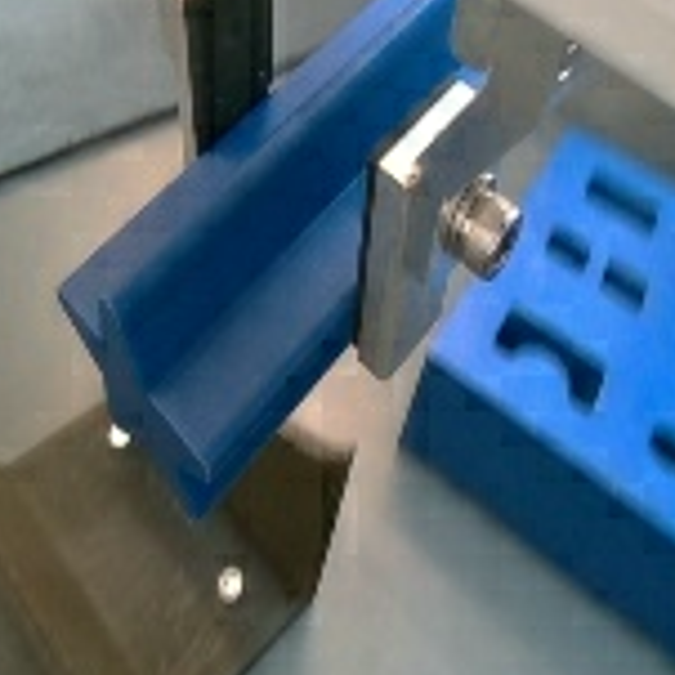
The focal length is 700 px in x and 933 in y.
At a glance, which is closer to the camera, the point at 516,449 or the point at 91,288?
the point at 91,288

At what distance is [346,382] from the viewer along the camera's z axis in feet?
1.236

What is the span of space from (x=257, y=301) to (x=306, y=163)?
0.083ft

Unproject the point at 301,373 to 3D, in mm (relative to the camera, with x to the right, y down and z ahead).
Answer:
(-7, 5, 137)

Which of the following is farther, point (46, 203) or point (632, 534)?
point (46, 203)

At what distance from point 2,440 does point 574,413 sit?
0.261 metres

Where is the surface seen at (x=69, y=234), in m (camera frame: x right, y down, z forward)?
(-0.156, -0.045, 0.394)

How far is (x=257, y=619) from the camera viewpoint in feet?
0.910

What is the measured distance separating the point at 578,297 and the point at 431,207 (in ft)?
0.922

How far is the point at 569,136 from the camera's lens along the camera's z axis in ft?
1.581

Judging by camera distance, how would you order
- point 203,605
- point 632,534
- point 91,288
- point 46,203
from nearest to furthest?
point 91,288
point 203,605
point 632,534
point 46,203

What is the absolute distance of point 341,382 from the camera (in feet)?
1.234

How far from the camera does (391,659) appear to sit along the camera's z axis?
0.290 metres

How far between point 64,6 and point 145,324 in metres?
0.374

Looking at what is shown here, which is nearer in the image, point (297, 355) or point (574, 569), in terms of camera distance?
point (297, 355)

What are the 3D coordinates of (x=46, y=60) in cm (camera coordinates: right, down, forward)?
(-18.2, -13.0, 42.5)

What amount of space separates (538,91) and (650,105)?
51.3 centimetres

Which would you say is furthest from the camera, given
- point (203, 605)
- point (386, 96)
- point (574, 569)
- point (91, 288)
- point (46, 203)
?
point (46, 203)

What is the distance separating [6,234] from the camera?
382mm

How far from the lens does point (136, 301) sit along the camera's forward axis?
125mm

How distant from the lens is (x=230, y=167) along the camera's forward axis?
14.2 cm

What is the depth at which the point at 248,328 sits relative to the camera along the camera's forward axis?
14.0cm

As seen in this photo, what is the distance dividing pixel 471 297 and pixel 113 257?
251 millimetres
